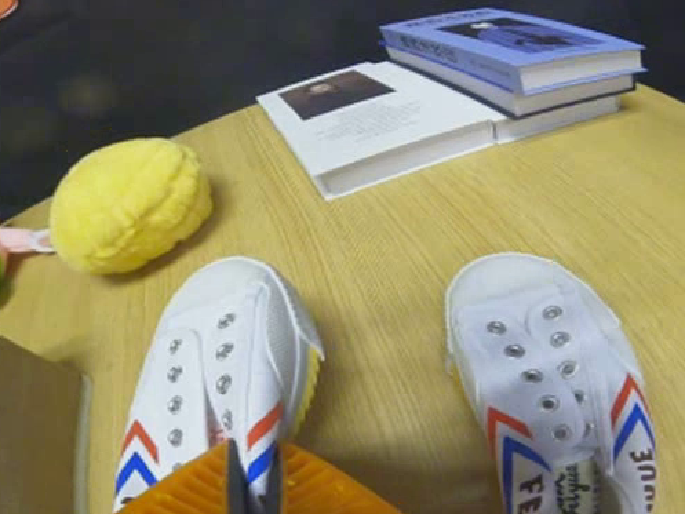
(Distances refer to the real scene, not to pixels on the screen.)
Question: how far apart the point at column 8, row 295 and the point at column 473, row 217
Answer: From the point at column 8, row 295 to the point at column 473, row 217 it is 50.0cm.

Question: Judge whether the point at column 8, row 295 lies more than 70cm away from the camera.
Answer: Nope

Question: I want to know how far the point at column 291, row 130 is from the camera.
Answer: The range from the camera to the point at column 291, row 130 is 44.6cm.

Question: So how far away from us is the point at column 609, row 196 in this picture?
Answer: The point at column 609, row 196 lies at roughly 30.1cm from the camera.

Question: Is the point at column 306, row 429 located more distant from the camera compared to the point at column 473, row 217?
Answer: Nope

